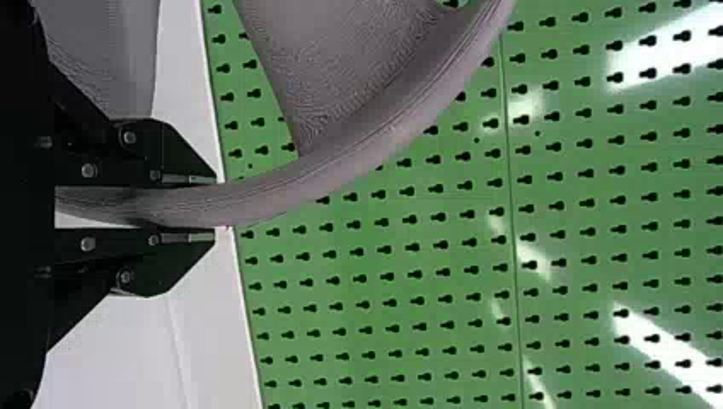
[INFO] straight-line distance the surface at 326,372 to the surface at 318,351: 43 mm
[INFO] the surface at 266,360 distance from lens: 710 mm
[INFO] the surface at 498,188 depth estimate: 622 mm
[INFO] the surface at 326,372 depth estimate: 694 mm
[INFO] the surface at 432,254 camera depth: 648 mm
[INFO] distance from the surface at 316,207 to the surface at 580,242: 458 mm
